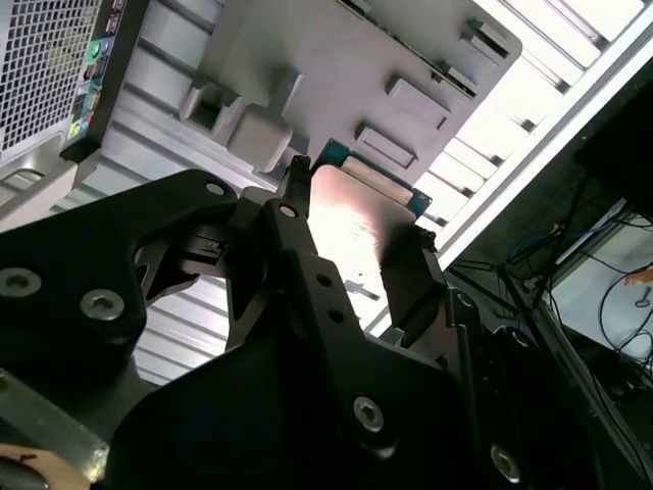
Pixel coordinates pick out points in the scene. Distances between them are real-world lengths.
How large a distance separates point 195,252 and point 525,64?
13.43 inches

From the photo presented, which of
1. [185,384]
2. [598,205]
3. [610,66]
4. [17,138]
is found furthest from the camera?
[598,205]

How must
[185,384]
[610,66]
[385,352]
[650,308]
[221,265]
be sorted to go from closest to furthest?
[185,384] → [385,352] → [221,265] → [610,66] → [650,308]

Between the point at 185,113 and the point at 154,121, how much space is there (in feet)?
0.228

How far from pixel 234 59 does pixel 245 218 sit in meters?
0.271

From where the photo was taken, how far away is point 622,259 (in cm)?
127.9

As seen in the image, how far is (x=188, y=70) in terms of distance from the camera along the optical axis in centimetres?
34.2

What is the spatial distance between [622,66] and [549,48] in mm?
66

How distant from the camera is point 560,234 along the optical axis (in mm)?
1205

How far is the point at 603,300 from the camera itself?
1380 millimetres

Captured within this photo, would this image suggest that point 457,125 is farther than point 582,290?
No

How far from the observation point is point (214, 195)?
0.103 meters

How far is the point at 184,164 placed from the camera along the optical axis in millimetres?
390

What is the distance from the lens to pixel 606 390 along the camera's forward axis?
173.6 centimetres

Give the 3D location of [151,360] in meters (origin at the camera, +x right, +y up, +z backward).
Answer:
(-0.235, -0.160, -0.546)

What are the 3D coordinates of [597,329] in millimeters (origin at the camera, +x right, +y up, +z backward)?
(995, -314, -1462)

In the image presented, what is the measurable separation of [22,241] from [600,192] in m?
1.546

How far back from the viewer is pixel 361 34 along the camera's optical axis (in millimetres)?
318

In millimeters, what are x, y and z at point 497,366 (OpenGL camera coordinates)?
(39, -28, -90)

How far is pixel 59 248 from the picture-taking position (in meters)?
0.069

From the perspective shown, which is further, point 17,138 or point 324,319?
point 17,138

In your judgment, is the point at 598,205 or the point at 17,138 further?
the point at 598,205
